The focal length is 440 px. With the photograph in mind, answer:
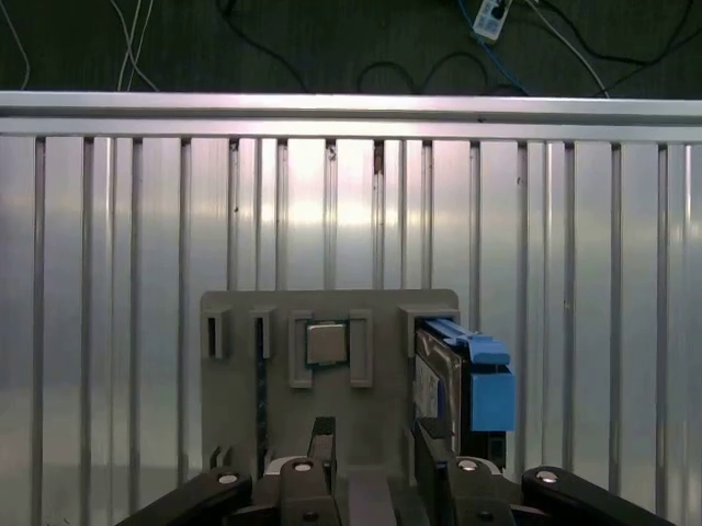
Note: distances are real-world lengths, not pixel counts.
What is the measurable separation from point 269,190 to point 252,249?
51 millimetres

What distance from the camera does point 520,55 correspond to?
120.5 centimetres

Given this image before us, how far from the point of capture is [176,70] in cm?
120.4

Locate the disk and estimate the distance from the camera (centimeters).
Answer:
[439, 384], 24.1 centimeters

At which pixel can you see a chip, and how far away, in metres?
[326,343], 0.340 metres

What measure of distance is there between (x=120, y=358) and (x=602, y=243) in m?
0.412

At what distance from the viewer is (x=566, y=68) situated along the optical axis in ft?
3.964

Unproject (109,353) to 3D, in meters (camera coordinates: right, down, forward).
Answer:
(-0.198, 0.069, 0.356)

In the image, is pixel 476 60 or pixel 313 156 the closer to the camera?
pixel 313 156

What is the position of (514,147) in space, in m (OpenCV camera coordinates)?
(0.138, -0.102, 0.362)

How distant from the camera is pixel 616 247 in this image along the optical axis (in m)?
0.365

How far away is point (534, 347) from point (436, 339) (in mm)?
146

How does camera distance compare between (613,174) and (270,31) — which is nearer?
(613,174)

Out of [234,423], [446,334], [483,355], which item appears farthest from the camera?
[234,423]

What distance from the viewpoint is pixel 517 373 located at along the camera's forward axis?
360mm

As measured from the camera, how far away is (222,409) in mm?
347

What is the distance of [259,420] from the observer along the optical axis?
0.331m

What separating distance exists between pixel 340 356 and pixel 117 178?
234mm

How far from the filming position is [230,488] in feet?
0.308
